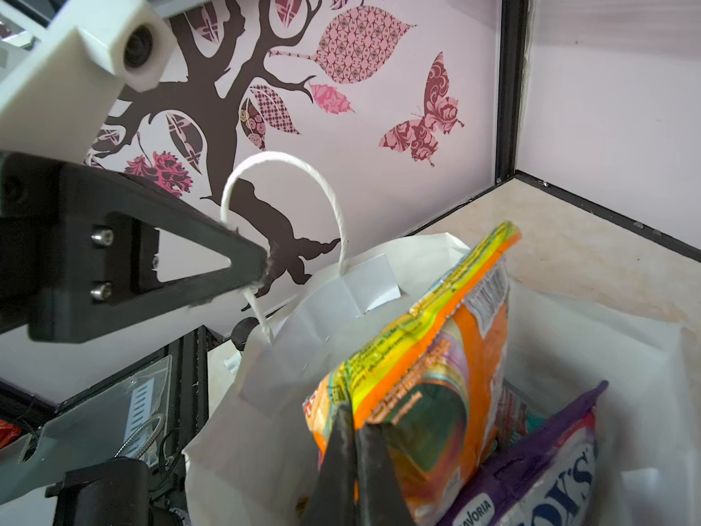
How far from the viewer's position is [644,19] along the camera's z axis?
1.207 ft

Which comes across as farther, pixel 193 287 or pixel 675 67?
pixel 675 67

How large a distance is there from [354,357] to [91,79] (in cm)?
15.5

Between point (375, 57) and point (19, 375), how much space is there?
0.770 meters

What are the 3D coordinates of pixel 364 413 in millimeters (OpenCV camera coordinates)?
(4, 39, 85)

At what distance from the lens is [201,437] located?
6.00 inches

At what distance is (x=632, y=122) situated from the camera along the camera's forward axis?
42.8 centimetres

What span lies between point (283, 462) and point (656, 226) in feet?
2.019

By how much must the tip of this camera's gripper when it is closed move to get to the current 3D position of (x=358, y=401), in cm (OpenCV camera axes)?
(0.2, -0.9, -1.0)

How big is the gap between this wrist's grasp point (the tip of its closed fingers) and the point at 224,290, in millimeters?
82

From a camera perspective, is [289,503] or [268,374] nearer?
[268,374]

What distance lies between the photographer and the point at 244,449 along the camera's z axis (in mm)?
181

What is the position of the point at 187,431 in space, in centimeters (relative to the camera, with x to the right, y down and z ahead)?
(-23.8, 23.0, 44.7)

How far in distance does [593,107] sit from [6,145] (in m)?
0.666

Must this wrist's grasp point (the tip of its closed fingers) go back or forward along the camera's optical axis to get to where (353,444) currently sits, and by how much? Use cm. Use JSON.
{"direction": "back", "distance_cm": 2.0}

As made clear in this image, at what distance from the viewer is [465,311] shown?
0.112 meters

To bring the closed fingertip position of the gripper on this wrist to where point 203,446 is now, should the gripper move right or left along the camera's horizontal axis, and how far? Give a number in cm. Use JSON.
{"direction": "left", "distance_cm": 7.4}

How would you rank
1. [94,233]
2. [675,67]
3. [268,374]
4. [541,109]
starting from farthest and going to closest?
[541,109] > [675,67] > [268,374] > [94,233]

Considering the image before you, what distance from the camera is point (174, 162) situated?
43.2 cm

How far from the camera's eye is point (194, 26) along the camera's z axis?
35.8 cm

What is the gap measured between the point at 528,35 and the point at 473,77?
0.104 m

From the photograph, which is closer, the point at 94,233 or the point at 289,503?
the point at 94,233

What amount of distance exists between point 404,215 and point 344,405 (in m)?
0.589

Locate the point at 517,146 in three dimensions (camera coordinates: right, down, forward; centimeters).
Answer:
(36.6, -24.0, 63.0)

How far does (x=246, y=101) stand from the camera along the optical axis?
1.389 ft

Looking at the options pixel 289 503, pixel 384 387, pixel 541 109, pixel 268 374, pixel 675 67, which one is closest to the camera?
pixel 384 387

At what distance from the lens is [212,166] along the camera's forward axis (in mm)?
453
